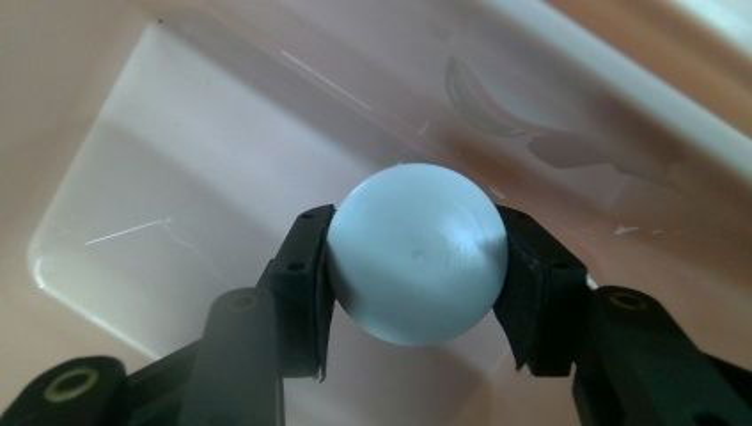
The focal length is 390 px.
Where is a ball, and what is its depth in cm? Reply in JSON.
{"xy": [415, 236], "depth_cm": 8.4}
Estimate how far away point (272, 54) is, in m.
0.157
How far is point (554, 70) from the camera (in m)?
0.155
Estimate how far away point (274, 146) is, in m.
0.162
